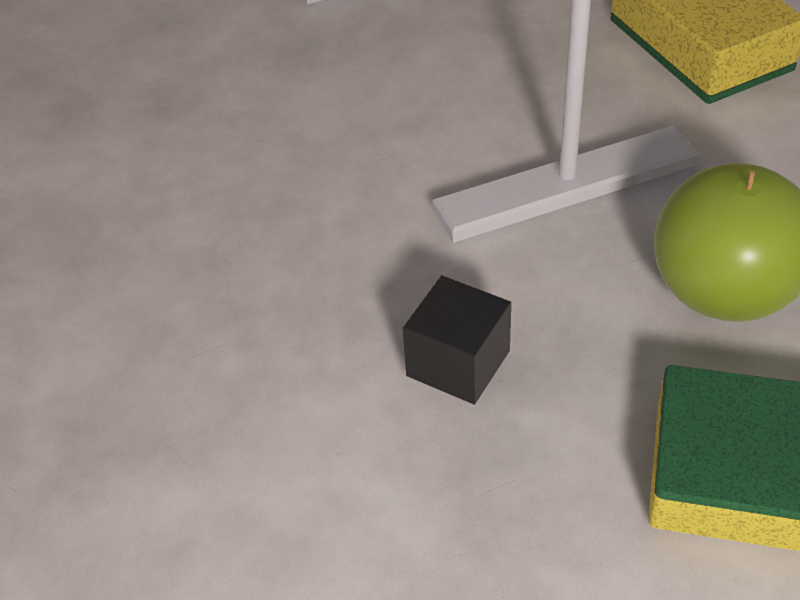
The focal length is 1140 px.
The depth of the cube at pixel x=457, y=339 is 56 cm.
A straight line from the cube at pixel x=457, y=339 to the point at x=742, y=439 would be 14 cm long.
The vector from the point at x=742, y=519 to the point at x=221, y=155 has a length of 39 cm.
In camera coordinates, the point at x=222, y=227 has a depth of 68 cm.
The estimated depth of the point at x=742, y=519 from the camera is 50 cm.
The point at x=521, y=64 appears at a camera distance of 77 cm.
